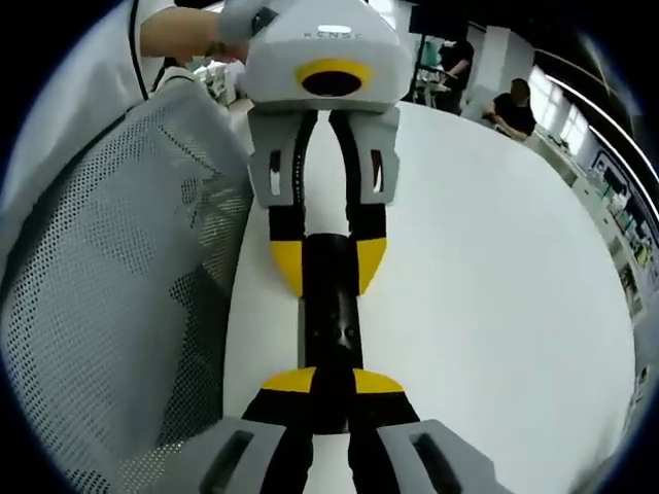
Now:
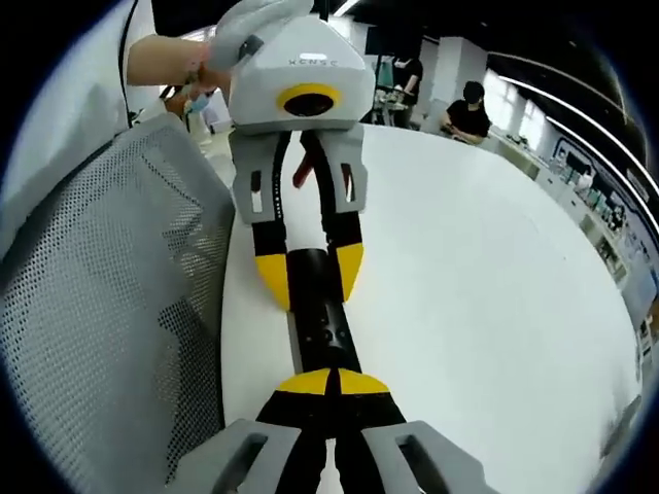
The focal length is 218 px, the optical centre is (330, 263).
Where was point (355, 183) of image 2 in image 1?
[385, 172]
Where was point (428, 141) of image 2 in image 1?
[470, 130]
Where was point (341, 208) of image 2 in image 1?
[366, 199]
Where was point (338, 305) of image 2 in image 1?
[352, 298]
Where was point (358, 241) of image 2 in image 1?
[381, 236]
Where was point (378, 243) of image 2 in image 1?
[404, 232]
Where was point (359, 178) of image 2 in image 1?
[390, 167]
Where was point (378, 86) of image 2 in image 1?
[420, 66]
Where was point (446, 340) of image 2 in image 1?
[457, 351]
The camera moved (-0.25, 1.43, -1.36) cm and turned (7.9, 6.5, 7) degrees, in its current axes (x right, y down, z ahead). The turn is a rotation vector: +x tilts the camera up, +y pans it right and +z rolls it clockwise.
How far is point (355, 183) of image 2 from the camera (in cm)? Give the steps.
Match in image 1: (385, 172)
Lens distortion: too large to triangulate
Depth by eye ~ 14.3 cm
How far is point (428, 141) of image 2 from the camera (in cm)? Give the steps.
Match in image 1: (470, 130)
Lens distortion: too large to triangulate
Depth by eye ~ 59.8 cm
